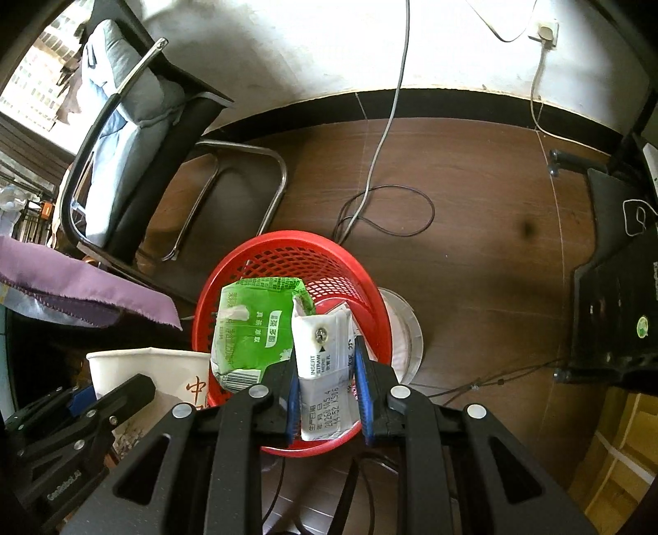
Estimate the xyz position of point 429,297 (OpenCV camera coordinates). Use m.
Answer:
(0.235, 0.039, 0.571)

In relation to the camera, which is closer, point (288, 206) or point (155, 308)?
point (155, 308)

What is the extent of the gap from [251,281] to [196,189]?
1122 millimetres

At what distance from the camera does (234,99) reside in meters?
0.70

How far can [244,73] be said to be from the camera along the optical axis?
577mm

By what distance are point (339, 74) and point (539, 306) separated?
0.83 metres

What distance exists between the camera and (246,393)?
7.6 cm

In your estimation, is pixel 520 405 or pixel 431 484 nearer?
pixel 431 484

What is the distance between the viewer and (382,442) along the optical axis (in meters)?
0.06

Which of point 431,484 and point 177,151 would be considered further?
point 177,151

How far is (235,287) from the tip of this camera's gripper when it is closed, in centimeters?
6.7

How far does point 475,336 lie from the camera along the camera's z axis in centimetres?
51.0

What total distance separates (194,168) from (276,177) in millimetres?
601

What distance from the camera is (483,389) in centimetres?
47.4

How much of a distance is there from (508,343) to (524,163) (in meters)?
0.51

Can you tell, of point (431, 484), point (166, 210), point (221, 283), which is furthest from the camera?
point (166, 210)

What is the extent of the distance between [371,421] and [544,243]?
0.69 m

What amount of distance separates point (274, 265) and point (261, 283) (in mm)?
130

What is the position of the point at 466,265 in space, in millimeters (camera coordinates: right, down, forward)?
(329, -38, 551)

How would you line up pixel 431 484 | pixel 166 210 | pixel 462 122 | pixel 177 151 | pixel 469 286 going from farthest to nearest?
1. pixel 166 210
2. pixel 462 122
3. pixel 469 286
4. pixel 177 151
5. pixel 431 484

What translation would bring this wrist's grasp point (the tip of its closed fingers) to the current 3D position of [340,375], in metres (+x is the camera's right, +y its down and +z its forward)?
(0.003, 0.001, -0.032)

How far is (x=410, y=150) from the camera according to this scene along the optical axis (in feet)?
2.17

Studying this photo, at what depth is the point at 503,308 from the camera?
496 mm

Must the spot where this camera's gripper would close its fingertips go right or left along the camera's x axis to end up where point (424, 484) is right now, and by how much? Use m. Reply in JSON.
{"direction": "right", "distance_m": 0.020}

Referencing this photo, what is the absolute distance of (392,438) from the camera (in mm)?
63

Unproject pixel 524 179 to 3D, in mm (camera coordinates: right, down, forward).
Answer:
(545, -285, 516)

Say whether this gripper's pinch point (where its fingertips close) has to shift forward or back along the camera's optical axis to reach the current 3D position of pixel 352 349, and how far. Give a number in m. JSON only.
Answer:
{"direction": "back", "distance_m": 0.028}
